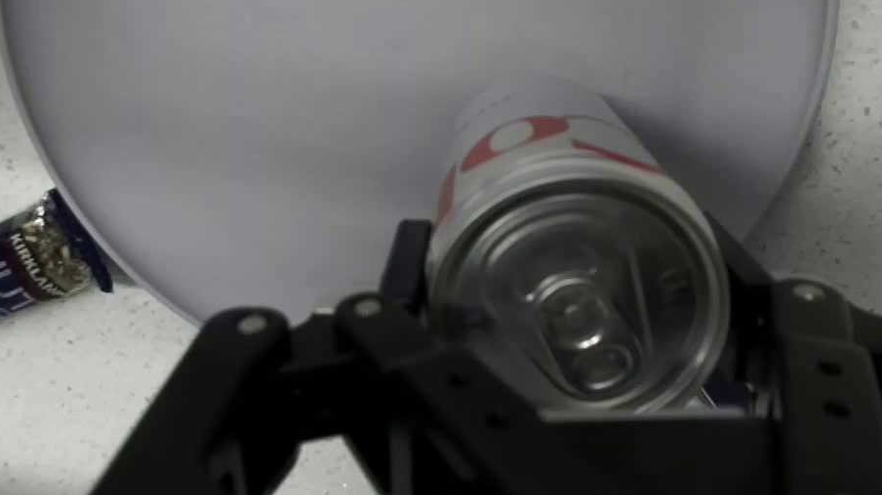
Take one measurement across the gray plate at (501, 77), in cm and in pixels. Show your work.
True size ≈ 26.6 cm
Edge pixels: (12, 77), (824, 77)
Apparent size = 824 - 12 = 812 px
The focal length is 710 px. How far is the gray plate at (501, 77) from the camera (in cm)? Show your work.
Depth = focal length * true size / apparent size = 710 * 26.6 / 812 = 23.3 cm
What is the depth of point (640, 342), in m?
0.142
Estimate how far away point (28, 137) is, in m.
0.271
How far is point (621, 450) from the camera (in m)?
0.088
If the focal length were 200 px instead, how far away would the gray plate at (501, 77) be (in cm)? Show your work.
Depth = focal length * true size / apparent size = 200 * 26.6 / 812 = 6.6 cm
